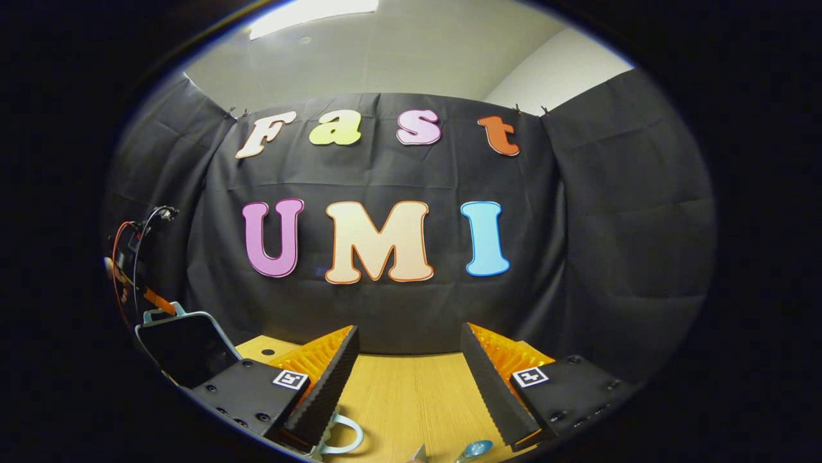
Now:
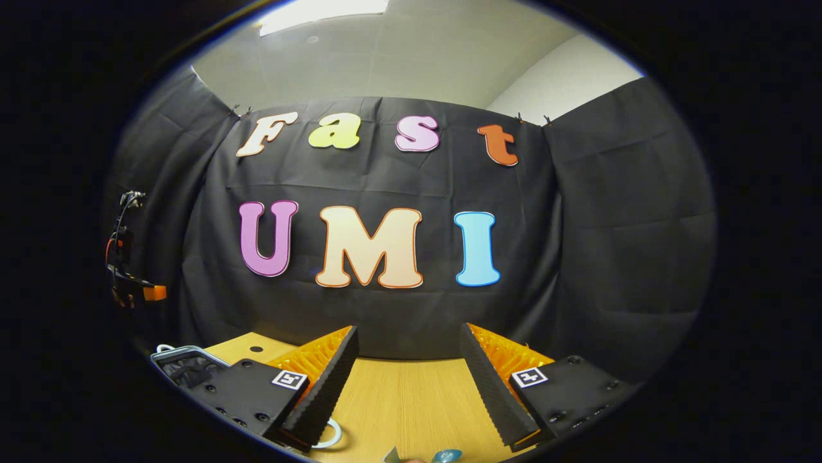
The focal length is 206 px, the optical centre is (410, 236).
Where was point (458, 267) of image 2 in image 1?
[468, 257]
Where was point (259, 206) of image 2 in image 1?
[263, 206]
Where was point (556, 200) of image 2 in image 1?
[559, 188]
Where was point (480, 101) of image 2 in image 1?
[477, 93]
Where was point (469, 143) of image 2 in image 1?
[471, 135]
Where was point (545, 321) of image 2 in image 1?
[555, 310]
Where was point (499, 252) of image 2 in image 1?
[507, 241]
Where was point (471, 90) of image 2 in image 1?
[466, 84]
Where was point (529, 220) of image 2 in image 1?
[534, 209]
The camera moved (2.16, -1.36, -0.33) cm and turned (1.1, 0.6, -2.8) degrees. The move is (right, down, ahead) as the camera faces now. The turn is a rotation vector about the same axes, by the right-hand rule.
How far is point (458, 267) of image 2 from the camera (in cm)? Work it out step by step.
Match in image 1: (468, 257)
Lens distortion: small
Corrected for the turn = (468, 257) rotated by (-1.1, -0.6, 2.8) degrees = (465, 264)
Parallax in x = 465 - 458 = 7 px, too small to triangulate
Depth by eye ≈ 71.7 cm
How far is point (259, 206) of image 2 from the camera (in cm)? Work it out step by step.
Match in image 1: (263, 206)
Lens distortion: too large to triangulate
Depth by eye ≈ 64.1 cm
